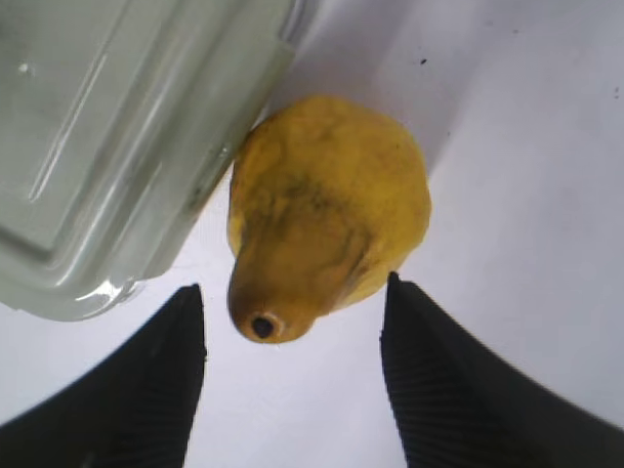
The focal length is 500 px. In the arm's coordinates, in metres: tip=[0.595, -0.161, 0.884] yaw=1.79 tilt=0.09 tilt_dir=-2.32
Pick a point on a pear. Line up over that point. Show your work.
Pear: at (327, 221)
Where the gripper would land: (293, 308)
Error right in the image ≈ 0.008 m
Error up in the image ≈ 0.015 m
Image right, in the arm's axes = (cos(yaw), sin(yaw)) = (cos(1.79), sin(1.79)) = (-0.217, 0.976)
Image up, in the arm's axes = (-sin(yaw), cos(yaw)) = (-0.976, -0.217)
Move = error right × image right + error up × image up = 0.008 × (-0.217, 0.976) + 0.015 × (-0.976, -0.217) = (-0.016, 0.005) m
Goal = tip + move = (0.595, -0.161) + (-0.016, 0.005) = (0.579, -0.156) m
Length of the move = √((-0.016)² + 0.005²) = 0.017 m
Lined up before the move (within 0.02 m)? 0.017 < 0.02, so yes
